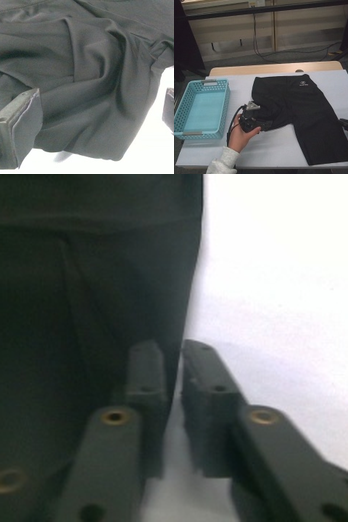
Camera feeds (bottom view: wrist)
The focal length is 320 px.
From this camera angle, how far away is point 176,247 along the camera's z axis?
137mm

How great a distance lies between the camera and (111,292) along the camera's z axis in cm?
12.5

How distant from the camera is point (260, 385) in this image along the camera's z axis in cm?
11.4

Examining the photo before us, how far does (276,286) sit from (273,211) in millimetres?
43

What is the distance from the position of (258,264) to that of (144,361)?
7.7cm

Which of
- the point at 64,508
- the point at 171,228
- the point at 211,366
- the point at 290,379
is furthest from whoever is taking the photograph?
the point at 171,228

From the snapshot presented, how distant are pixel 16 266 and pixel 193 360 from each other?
10.0 centimetres

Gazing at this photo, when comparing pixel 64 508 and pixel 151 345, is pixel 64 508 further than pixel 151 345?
No

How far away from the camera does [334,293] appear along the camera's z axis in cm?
13.0

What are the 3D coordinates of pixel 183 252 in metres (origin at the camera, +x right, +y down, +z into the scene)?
(0.004, -0.040, 0.134)

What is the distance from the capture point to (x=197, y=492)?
0.096 meters

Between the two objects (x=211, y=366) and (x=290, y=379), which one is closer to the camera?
(x=211, y=366)

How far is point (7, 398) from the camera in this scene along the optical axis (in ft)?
0.328

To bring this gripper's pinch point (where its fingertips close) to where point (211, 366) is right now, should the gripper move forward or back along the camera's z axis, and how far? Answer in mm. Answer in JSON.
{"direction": "back", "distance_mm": 29}

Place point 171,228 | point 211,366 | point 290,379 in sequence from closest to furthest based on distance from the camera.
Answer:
1. point 211,366
2. point 290,379
3. point 171,228

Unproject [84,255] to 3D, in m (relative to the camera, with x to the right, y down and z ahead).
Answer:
(-0.040, -0.042, 0.139)

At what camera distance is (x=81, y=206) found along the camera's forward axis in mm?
159

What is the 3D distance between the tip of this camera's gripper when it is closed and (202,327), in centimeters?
1.9

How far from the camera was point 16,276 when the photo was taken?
13.2 cm

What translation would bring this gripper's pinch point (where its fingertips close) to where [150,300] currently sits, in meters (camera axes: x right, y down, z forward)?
(-0.006, -0.024, 0.008)

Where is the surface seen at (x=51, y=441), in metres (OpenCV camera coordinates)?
(-0.037, 0.029, 0.093)

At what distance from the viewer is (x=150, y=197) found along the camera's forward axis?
0.530ft

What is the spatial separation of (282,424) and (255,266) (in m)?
0.088

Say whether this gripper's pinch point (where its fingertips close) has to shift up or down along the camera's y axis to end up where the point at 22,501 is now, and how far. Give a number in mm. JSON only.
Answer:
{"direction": "down", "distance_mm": 19}

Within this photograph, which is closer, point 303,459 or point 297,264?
point 303,459

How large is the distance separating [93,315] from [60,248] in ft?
0.153

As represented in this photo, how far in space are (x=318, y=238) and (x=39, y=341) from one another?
12.4 centimetres
